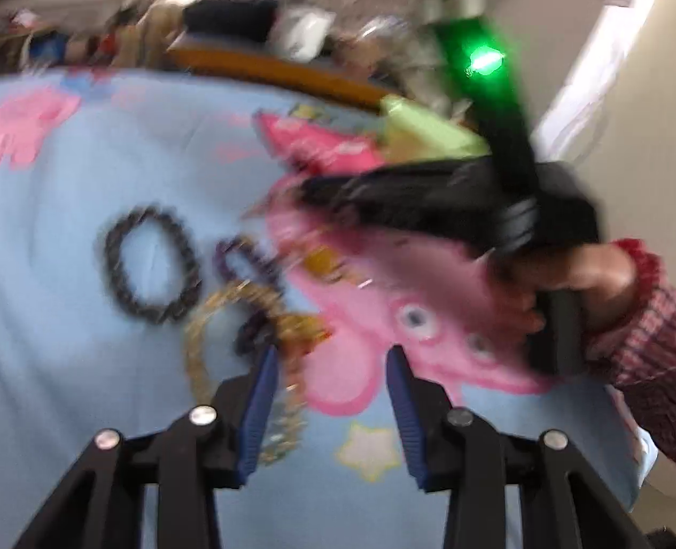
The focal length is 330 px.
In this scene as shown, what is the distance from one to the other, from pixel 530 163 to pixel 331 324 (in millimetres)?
119

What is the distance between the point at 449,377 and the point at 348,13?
811 mm

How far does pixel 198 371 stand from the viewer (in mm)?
117

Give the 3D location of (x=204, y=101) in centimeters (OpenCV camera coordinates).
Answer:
(-14.2, -18.8, 29.9)

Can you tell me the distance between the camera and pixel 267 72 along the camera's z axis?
1.340 ft

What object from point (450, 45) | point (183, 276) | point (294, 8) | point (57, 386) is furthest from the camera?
point (294, 8)

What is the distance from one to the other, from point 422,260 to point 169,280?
16.7 centimetres

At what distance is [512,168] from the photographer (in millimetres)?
121

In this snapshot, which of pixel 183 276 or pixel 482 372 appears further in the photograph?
pixel 482 372

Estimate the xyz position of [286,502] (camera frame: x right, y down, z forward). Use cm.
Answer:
(-1.8, 8.1, 9.5)

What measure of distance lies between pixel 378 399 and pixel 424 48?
56.6 centimetres

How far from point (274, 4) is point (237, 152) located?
0.38 metres

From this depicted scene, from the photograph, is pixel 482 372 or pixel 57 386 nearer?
pixel 57 386

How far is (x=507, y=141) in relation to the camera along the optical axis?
0.12 m

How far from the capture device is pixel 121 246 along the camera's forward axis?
13.9 centimetres

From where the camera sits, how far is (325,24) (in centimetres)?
40.1

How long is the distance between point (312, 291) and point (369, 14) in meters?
0.68

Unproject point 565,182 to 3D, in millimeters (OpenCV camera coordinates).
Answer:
(102, -42, 118)

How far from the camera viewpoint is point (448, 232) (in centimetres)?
13.5

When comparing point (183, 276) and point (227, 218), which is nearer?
point (183, 276)

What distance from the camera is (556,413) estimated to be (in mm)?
177

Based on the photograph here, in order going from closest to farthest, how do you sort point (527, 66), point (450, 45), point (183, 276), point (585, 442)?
point (450, 45) < point (183, 276) < point (585, 442) < point (527, 66)

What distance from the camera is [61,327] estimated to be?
9.9 cm
